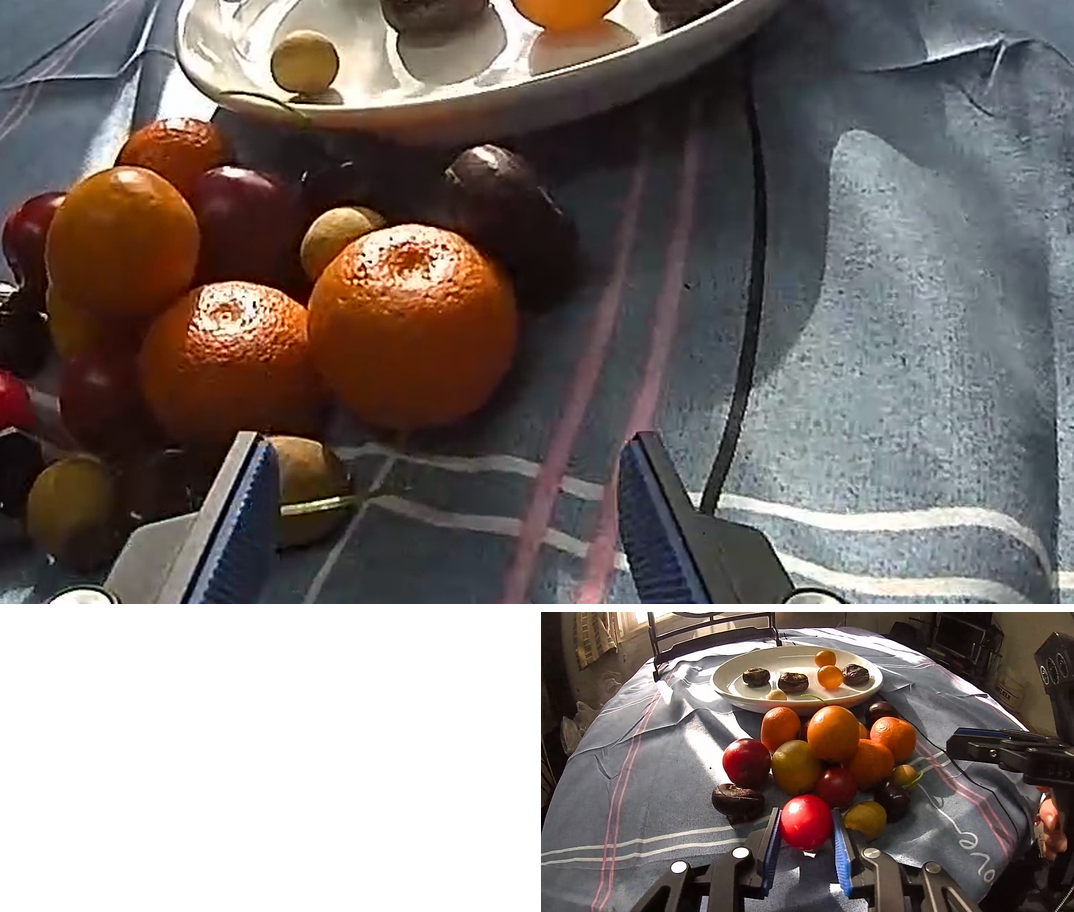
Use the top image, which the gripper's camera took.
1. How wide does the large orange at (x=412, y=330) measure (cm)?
4.5 centimeters
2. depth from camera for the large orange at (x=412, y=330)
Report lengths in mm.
163 millimeters
